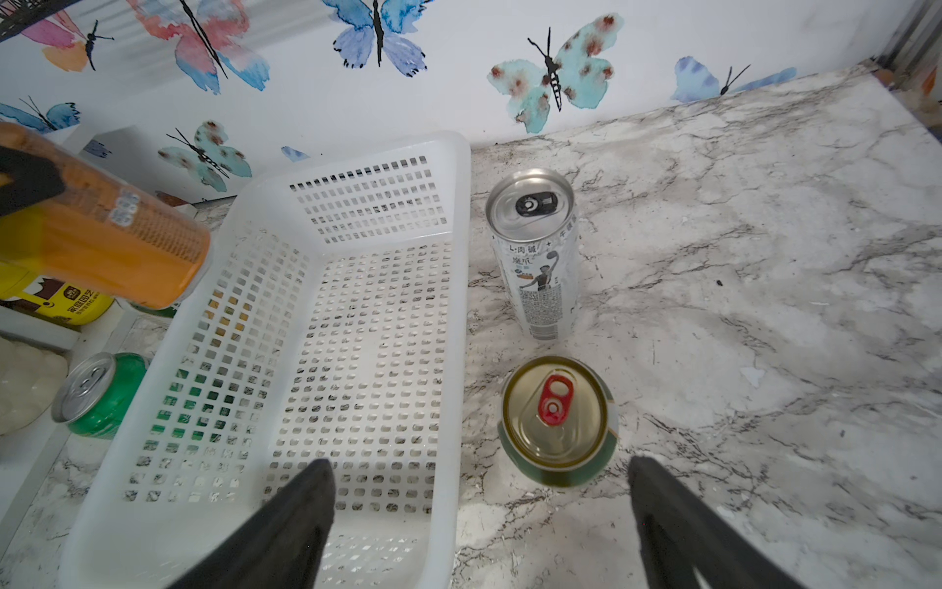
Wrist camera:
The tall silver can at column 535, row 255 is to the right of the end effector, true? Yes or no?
Yes.

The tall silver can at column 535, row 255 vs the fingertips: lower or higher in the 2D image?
Higher.

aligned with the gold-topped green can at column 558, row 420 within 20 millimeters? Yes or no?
No.

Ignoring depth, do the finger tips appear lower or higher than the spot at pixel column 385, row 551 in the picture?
Higher.

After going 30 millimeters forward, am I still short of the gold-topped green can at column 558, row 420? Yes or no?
Yes.

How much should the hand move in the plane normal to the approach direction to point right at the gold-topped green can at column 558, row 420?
Right by 41 millimeters and down by 40 millimeters.

